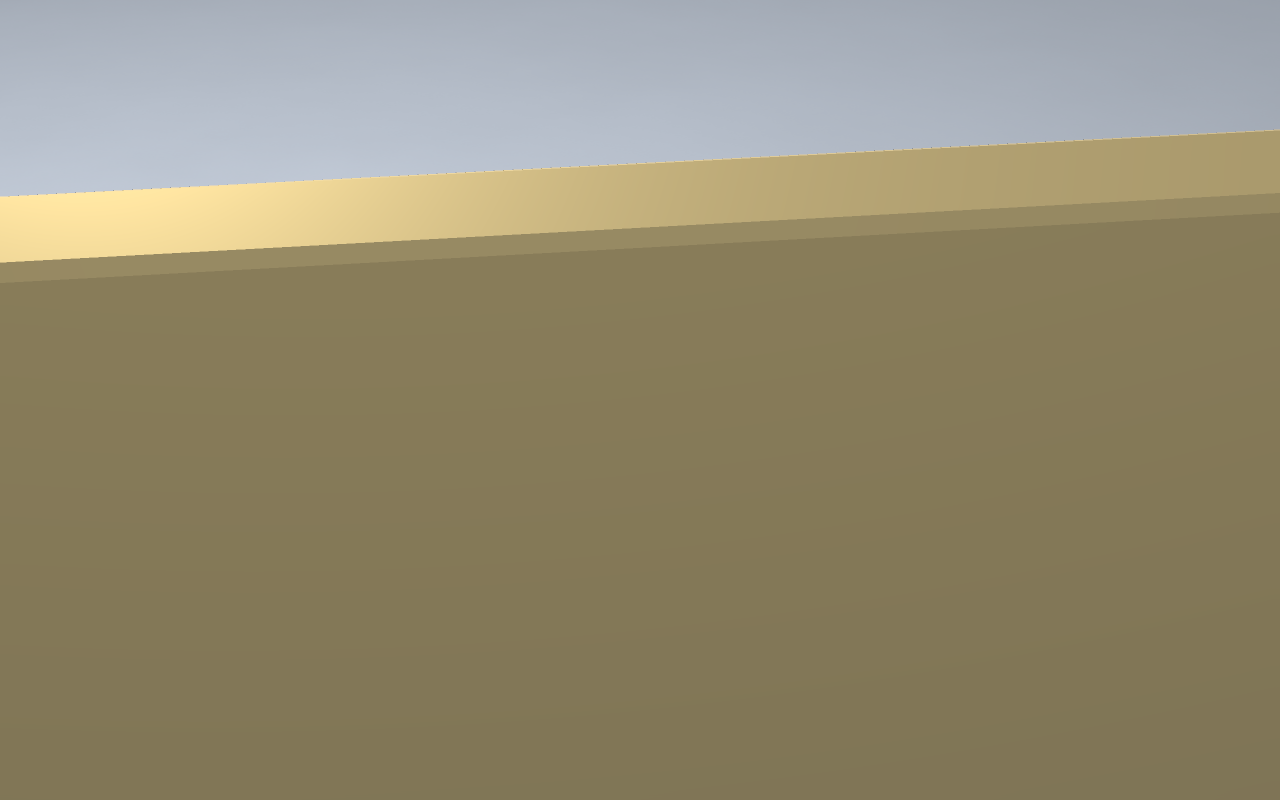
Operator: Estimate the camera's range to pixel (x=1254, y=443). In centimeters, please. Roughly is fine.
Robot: Depth: 19 cm.
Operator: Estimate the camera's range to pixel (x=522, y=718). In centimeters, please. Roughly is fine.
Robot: Depth: 22 cm.
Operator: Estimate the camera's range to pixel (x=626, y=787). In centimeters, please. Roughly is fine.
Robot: Depth: 23 cm.
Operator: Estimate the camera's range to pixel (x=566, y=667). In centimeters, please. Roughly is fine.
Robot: Depth: 21 cm.
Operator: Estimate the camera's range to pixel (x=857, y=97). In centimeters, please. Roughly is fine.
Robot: Depth: 79 cm.
